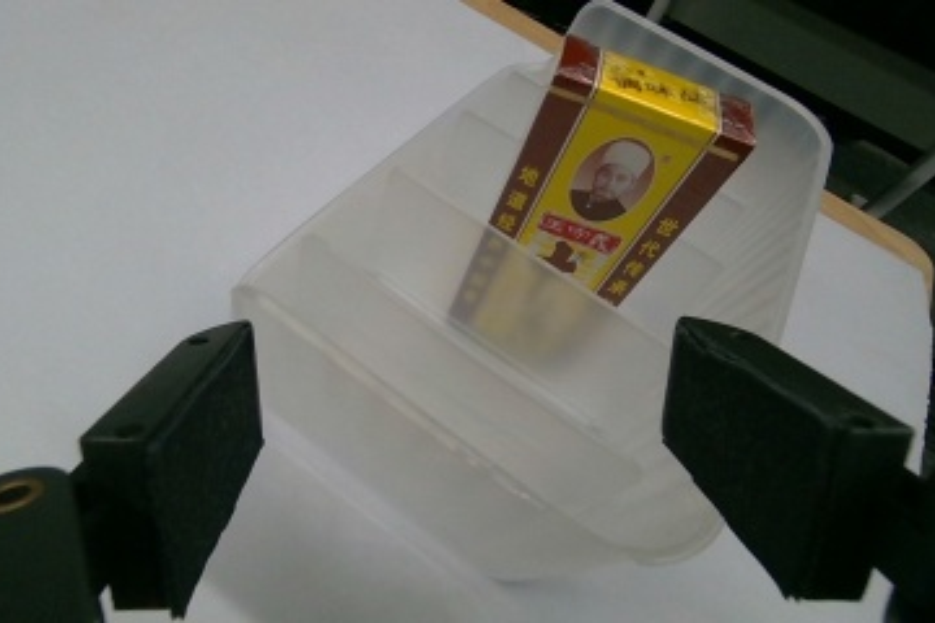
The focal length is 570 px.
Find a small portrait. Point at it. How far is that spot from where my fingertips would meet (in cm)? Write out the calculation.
Where the fingertips would meet: pixel (459, 344), depth ≈ 11.2 cm
Small portrait: pixel (611, 177), depth ≈ 17.4 cm
Forward = object depth − fingertip depth = 17.4 − 11.2 = 6.2 cm
Right of the fingertips ≈ 5.2 cm
Down from the fingertips ≈ -4.8 cm
Total distance = √(forward² + right² + down²) = √(6.2² + 5.2² + (-4.8)²) = 9.4 cm
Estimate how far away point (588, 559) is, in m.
0.139
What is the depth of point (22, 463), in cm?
18.6
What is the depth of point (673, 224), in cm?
18.1
